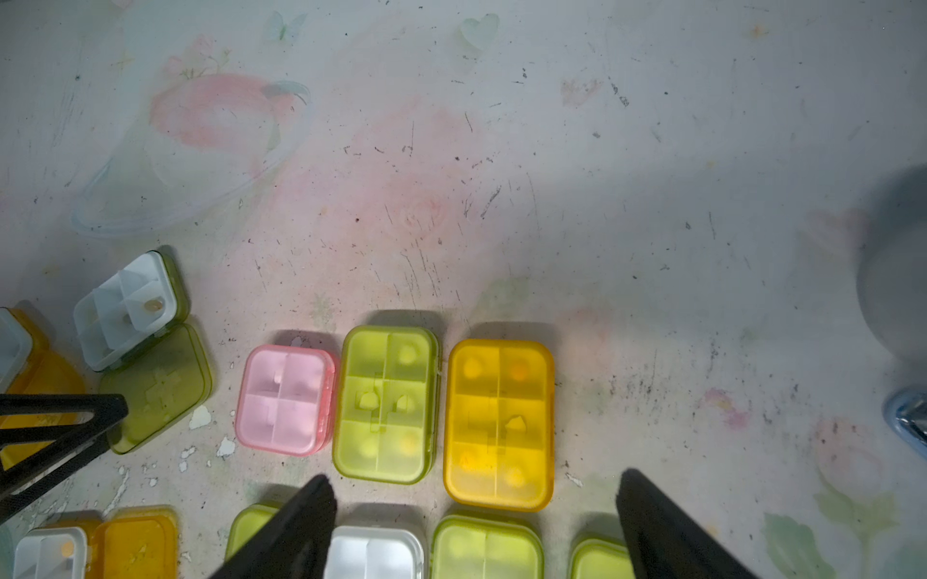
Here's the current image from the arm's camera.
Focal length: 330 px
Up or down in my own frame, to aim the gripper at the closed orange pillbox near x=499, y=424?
down
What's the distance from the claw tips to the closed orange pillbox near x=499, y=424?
11.6cm
